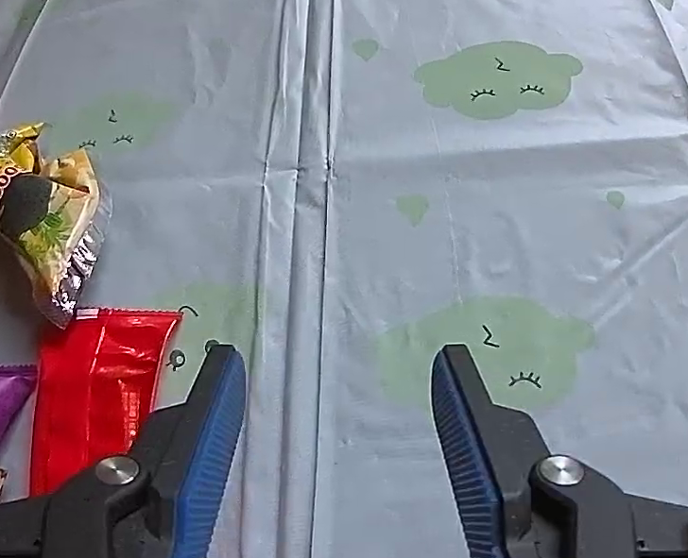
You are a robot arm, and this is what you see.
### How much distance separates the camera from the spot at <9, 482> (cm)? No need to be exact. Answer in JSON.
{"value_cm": 20}

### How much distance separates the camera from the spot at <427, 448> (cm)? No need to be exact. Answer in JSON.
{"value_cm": 18}

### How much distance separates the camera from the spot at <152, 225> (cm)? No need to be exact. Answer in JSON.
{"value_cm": 23}

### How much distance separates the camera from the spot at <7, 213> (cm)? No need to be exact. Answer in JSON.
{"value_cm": 21}

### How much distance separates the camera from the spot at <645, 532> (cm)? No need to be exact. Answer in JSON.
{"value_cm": 7}

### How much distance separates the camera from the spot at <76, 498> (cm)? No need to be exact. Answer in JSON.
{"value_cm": 7}

